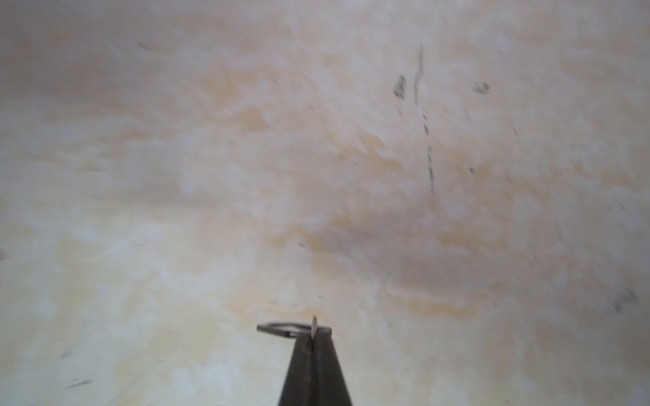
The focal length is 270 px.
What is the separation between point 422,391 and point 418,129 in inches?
7.68

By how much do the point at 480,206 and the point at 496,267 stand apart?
0.046 meters

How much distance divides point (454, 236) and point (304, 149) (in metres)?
0.143

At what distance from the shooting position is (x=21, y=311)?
0.201 m

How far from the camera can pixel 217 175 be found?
234 mm

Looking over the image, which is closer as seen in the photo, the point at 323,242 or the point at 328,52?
the point at 323,242

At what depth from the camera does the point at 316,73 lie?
0.264 m

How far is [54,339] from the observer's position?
0.196 meters

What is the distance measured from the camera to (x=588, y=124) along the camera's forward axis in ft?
0.831

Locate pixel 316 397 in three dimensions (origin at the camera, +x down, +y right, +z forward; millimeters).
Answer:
(45, -2, 67)

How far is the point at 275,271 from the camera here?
8.39 inches

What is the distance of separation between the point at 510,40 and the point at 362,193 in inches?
8.43

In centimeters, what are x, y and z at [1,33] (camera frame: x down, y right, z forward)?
(-16.9, -34.6, 27.3)

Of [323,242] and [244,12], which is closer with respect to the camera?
[323,242]

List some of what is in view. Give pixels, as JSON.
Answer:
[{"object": "keys", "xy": [301, 329]}]

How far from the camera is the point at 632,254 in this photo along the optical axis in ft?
0.732

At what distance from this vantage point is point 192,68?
26.4cm

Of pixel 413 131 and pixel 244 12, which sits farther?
pixel 244 12
